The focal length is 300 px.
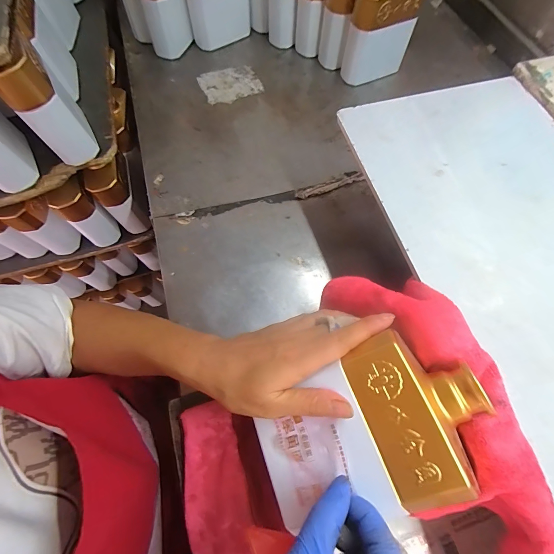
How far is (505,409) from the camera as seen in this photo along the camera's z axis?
0.206 meters

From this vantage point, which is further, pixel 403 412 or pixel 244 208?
pixel 244 208

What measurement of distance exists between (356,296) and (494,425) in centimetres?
13.5

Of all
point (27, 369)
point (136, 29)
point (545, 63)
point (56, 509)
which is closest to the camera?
point (56, 509)

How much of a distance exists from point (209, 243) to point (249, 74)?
1.152 feet

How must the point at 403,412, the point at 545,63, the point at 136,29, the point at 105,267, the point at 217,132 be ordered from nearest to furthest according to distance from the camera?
the point at 403,412 < the point at 545,63 < the point at 217,132 < the point at 136,29 < the point at 105,267

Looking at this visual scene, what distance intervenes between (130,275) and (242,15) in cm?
60.3

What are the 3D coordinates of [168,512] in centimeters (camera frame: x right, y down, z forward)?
(-13.5, 29.5, 37.9)

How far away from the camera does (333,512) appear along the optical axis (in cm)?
18.7

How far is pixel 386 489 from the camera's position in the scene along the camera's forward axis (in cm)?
19.6

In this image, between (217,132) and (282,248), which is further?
(217,132)

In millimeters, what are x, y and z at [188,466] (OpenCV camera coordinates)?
(-79, 168, 269)

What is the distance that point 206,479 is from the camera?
0.265 metres

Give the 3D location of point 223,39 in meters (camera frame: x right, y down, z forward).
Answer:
(-0.104, -0.458, 0.584)

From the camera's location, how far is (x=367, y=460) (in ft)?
0.672

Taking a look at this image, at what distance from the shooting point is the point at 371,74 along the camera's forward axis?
53.2 cm

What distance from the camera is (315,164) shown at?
476mm

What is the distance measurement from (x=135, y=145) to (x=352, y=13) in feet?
1.363

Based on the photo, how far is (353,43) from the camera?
484 millimetres

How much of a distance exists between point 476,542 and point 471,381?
21.6cm

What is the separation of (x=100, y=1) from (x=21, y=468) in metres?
0.780

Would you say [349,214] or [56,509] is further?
[349,214]

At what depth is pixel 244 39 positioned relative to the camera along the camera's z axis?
0.589 meters
